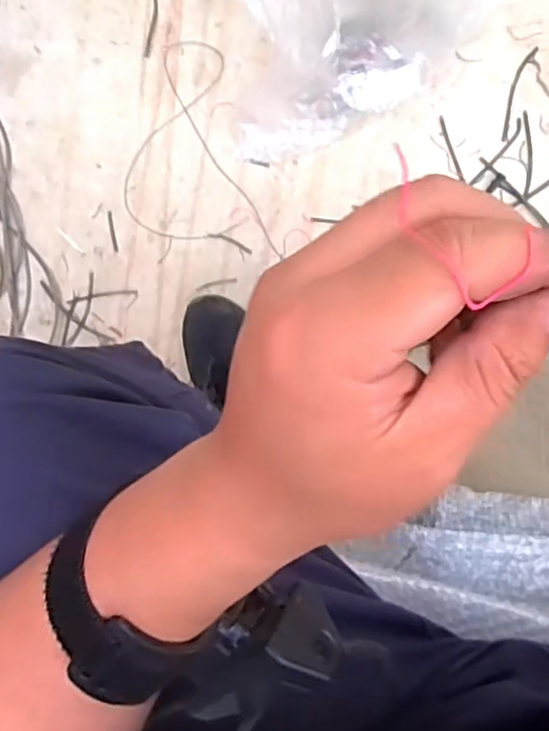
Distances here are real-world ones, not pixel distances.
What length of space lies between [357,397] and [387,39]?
0.655 meters

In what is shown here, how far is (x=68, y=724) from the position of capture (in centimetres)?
24.3

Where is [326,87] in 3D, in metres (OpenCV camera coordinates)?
(0.060, -0.320, 0.699)

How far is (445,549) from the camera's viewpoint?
1.654 ft

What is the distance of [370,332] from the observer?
141 millimetres

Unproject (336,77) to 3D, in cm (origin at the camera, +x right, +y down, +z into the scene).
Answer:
(7.1, -32.9, 69.4)

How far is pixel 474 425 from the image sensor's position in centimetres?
15.5

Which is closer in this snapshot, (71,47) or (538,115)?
(538,115)

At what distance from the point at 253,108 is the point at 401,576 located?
0.522 metres

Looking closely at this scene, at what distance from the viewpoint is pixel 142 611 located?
0.686 ft

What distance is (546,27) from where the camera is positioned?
0.679 meters

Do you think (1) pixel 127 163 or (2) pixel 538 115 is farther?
(1) pixel 127 163

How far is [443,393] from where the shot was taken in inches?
6.13

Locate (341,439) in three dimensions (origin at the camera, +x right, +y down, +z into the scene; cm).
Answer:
(1.6, 1.7, 15.1)

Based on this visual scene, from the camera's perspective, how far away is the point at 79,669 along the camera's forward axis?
0.745 ft

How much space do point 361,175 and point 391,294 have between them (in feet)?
2.087

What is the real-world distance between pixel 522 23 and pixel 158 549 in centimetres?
73.7

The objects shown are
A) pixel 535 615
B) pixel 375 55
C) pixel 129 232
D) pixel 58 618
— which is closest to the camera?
pixel 58 618

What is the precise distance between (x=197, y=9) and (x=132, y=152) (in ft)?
0.644

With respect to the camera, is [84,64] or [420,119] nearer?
[420,119]

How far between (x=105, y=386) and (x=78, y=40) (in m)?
0.647

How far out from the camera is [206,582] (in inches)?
8.05

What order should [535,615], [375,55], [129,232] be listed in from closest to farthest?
[535,615]
[375,55]
[129,232]
